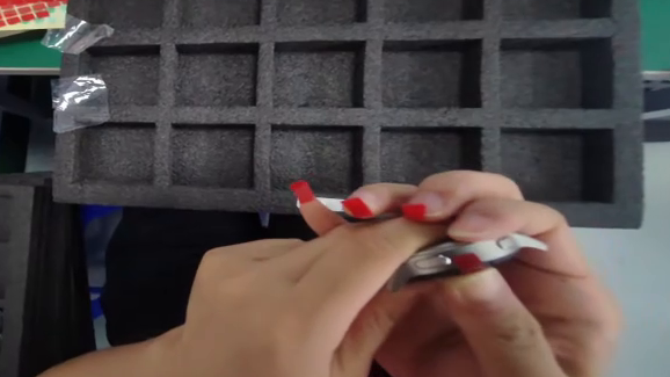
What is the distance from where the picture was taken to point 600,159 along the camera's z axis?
29.8 centimetres

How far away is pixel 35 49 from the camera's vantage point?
0.750ft

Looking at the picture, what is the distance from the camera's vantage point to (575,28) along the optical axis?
0.28 meters

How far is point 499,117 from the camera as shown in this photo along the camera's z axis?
0.900 ft

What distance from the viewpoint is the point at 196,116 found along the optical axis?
228 millimetres

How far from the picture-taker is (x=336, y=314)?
0.390 ft

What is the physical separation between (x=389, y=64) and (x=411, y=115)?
5.4 cm

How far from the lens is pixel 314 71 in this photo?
26.4cm

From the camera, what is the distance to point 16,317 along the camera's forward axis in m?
0.28

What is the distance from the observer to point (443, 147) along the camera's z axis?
0.29 m

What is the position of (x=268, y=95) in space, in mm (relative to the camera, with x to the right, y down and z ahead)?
(-41, -79, 239)

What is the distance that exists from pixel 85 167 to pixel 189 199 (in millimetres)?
87

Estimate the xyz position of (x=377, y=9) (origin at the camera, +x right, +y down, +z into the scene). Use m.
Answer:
(0.026, -0.153, 0.253)

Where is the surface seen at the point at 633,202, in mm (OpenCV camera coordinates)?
(158, 7, 301)

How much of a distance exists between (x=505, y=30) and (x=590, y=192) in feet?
0.46
